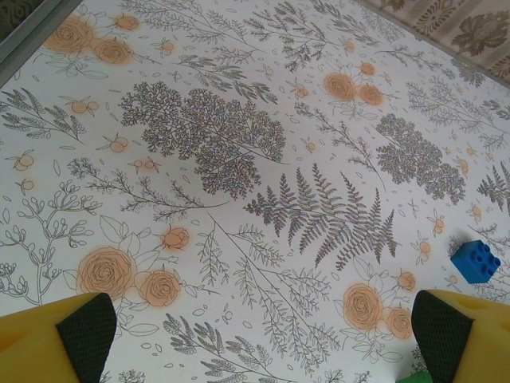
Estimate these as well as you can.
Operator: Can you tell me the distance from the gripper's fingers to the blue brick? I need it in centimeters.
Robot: 30.3 centimetres
